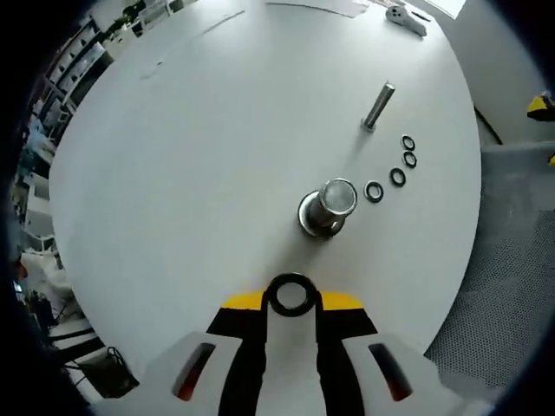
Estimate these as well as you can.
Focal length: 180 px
The distance from the camera to point [265, 196] is 15.5 centimetres.
Of point [421, 301] and the stud at [334, 201], the camera is farther from point [421, 301].
When the white table at [191, 156] and the black washer at [290, 295] are compared by camera distance, the farther is the white table.
The z-distance from the camera to point [299, 330] is 13.6 centimetres.
Measured in 3D, the distance from the stud at [334, 201] to the white table at [191, 156] is 15.3 centimetres.
Looking through the camera, point [435, 289] is about 13.6 centimetres away.
